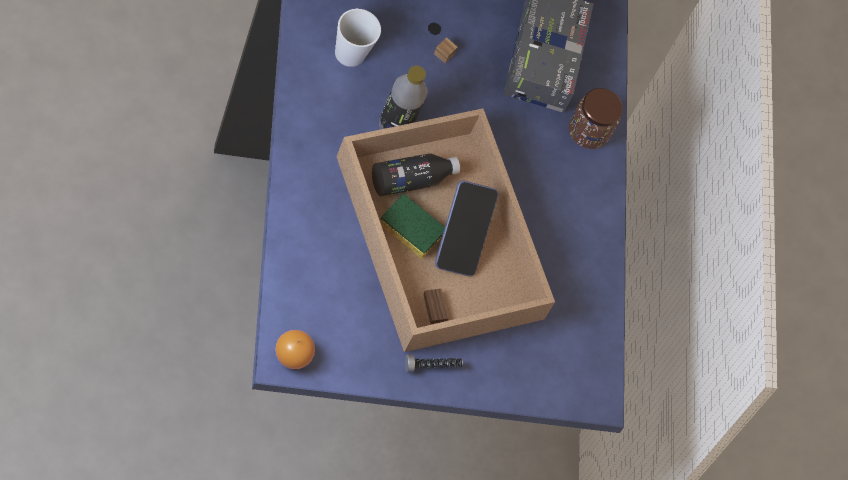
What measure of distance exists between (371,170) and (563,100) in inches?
14.78

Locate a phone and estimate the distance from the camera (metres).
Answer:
(466, 228), 4.555 metres

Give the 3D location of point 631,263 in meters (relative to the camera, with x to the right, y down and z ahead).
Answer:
(0.413, 0.047, 5.291)

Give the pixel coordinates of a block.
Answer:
(435, 306)

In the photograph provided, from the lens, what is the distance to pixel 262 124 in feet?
18.088

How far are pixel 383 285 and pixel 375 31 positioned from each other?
465mm

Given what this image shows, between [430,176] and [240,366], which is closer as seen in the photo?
[430,176]

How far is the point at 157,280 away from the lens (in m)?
5.486

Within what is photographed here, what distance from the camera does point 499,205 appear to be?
4639mm

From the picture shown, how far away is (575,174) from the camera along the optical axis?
4.714m

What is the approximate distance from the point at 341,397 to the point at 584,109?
0.679 meters

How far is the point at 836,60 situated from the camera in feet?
19.914

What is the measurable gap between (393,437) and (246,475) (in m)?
0.319

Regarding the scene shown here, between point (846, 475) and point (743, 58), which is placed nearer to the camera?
point (743, 58)

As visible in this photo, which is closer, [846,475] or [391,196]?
[391,196]

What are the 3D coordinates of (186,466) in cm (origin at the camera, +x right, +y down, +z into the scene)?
(-47.6, 45.4, 532.6)

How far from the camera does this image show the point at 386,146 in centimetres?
463.2

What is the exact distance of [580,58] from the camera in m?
4.733

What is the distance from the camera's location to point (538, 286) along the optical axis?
454.2cm
